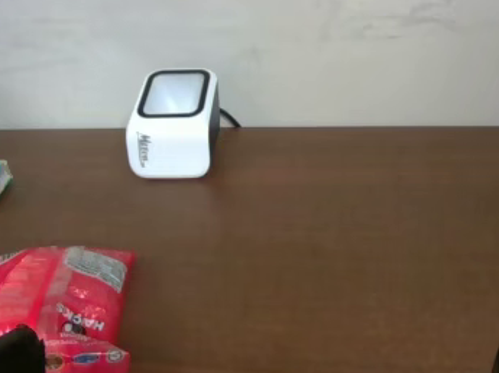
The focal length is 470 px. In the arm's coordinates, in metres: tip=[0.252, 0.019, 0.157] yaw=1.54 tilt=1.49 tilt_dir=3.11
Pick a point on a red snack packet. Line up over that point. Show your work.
Red snack packet: pixel (57, 285)
Going straight down, the gripper lands: below the picture
Error right in the picture ~ -0.143 m
Error up in the picture ~ 0.168 m
Picture right, in the arm's axes = (cos(yaw), sin(yaw)) = (cos(1.54), sin(1.54)) = (0.031, 1.000)
Picture up, in the arm's axes = (-sin(yaw), cos(yaw)) = (-1.000, 0.031)
Move = error right * picture right + error up * picture up = -0.143 * (0.031, 1.000) + 0.168 * (-1.000, 0.031) = (-0.172, -0.138) m
Target = tip + move = (0.252, 0.019) + (-0.172, -0.138) = (0.080, -0.119) m
Distance to move = sqrt((-0.172)**2 + (-0.138)**2) = 0.221 m
Lined up to begin with (within 0.02 m)? 0.221 >= 0.02, so no
